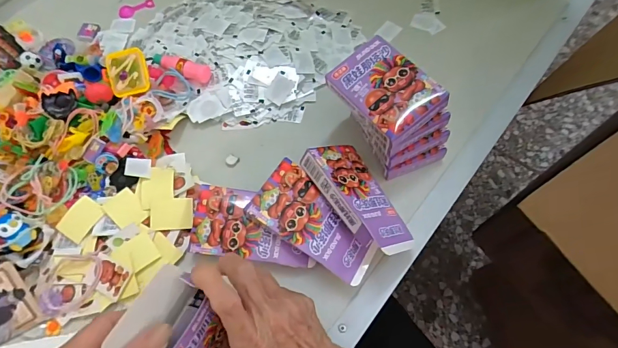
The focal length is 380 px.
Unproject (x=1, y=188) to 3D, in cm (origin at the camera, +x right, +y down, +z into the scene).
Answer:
(-29.7, 1.4, 36.4)

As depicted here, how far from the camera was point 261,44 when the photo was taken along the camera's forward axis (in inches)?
17.38

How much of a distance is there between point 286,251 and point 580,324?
515 millimetres

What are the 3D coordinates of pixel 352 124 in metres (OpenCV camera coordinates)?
(0.049, -0.056, 0.427)

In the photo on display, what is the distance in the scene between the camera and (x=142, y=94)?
40.9 cm

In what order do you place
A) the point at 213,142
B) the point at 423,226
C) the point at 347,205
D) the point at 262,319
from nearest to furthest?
the point at 262,319 < the point at 347,205 < the point at 423,226 < the point at 213,142

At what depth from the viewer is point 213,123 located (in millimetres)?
431

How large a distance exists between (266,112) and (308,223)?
15.2cm

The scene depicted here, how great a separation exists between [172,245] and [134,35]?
296 millimetres

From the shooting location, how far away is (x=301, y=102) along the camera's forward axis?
17.26 inches

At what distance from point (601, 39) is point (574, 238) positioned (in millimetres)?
299

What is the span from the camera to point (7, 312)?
0.340 metres

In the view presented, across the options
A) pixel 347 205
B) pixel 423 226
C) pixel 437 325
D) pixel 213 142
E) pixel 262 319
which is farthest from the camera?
pixel 437 325

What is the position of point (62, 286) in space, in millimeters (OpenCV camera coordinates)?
(-232, 106, 357)

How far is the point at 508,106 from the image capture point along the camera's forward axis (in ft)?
1.399

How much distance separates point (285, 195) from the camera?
0.345m

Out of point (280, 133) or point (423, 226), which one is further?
point (280, 133)

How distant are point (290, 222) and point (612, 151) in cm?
26.3

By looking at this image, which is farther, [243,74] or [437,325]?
[437,325]

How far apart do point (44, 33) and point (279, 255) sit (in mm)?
428

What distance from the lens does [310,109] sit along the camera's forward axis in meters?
0.436

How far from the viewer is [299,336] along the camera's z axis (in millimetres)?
279

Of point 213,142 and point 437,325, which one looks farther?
point 437,325
